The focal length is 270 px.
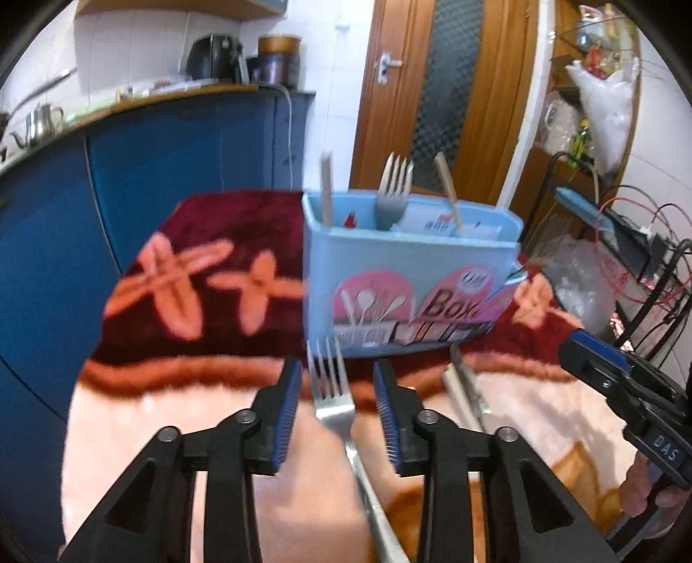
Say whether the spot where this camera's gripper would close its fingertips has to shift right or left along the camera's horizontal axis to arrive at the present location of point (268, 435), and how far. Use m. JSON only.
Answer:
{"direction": "left", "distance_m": 0.022}

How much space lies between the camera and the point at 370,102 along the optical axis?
1.057 m

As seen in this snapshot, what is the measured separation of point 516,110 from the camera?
2.941 ft

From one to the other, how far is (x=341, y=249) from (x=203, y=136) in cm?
76.6

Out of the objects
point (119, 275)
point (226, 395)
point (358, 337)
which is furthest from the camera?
point (119, 275)

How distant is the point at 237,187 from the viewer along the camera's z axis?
2.943 ft

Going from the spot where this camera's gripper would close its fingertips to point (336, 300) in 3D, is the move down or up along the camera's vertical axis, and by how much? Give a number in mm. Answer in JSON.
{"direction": "up", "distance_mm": 32}

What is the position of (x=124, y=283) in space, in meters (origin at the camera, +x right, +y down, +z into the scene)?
(-0.230, -0.014, 0.217)

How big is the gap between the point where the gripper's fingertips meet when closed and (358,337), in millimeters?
59

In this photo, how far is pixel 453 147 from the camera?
114.1cm

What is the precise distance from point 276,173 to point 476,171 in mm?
1042

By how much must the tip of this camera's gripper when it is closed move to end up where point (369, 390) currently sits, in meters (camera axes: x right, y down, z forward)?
(0.021, 0.032, 0.049)

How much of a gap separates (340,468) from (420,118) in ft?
4.667

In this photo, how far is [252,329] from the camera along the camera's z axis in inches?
8.21

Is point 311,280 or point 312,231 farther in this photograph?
point 311,280

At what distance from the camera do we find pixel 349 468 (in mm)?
136

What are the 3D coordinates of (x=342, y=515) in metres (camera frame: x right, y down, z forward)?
(0.001, 0.124, 0.114)

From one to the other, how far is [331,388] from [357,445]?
4.3 cm

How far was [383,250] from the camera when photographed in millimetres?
140

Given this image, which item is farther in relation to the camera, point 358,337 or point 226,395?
point 358,337

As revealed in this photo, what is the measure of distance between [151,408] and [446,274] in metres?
0.219

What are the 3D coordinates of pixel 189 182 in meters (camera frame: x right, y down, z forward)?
(-0.438, -0.332, 0.637)

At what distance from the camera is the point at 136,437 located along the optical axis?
122mm

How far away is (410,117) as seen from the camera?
1.076 meters

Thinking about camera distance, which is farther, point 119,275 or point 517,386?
point 119,275

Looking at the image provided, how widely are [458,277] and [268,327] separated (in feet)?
0.489

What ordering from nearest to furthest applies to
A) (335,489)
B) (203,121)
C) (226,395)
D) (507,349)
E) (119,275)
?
(335,489) → (226,395) → (507,349) → (119,275) → (203,121)
